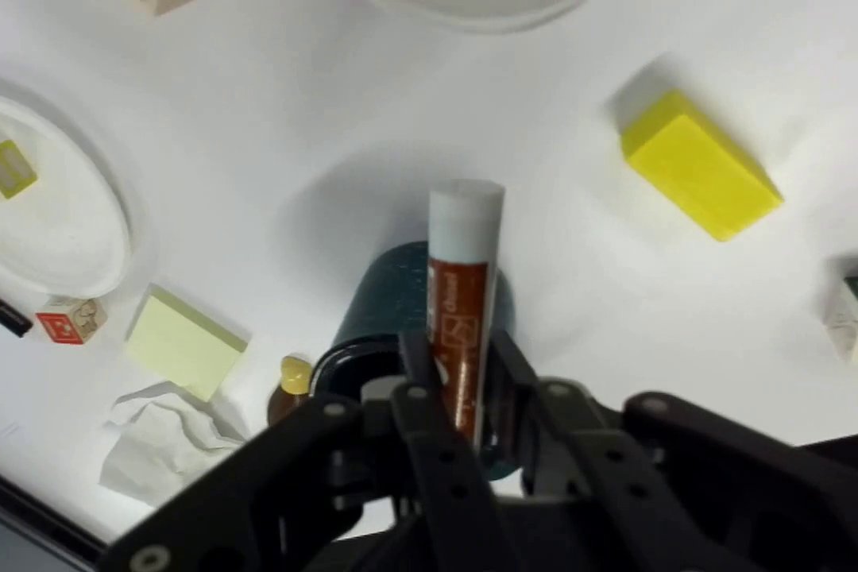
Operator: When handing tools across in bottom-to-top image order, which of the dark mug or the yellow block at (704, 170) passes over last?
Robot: The yellow block.
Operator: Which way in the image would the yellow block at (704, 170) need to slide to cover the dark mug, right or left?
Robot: Left.
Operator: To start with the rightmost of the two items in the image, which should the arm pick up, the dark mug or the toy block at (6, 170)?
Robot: The dark mug.
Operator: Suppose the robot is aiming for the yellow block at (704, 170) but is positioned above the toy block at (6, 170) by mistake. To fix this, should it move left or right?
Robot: Right.
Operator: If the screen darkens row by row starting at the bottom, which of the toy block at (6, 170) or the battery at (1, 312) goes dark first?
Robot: The battery.
